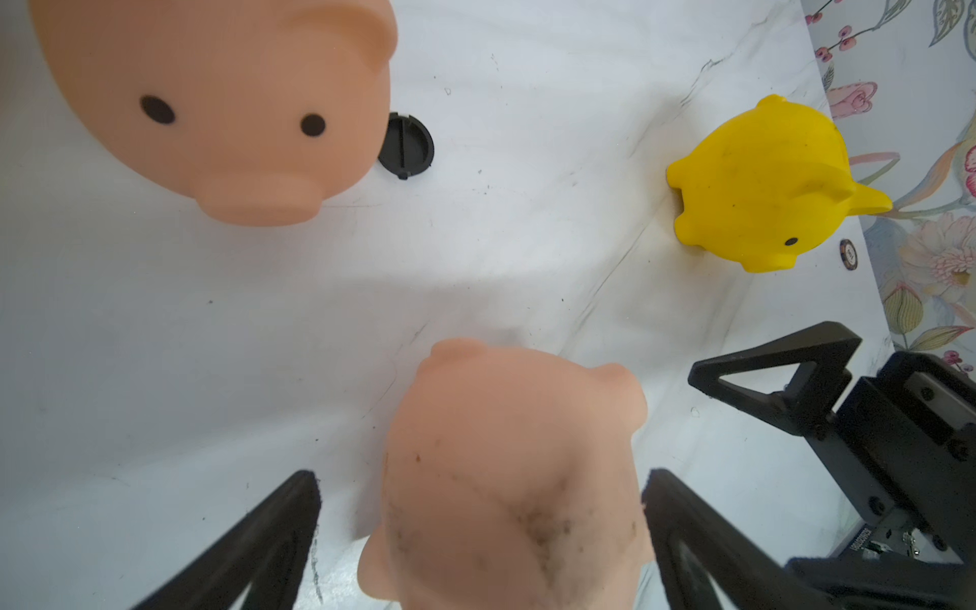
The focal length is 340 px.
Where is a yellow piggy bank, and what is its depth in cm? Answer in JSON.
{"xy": [770, 191], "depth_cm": 23.1}
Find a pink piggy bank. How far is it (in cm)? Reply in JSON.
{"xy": [235, 96], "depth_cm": 9.2}
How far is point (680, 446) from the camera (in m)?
0.268
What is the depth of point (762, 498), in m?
0.305
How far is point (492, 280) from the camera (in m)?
0.214
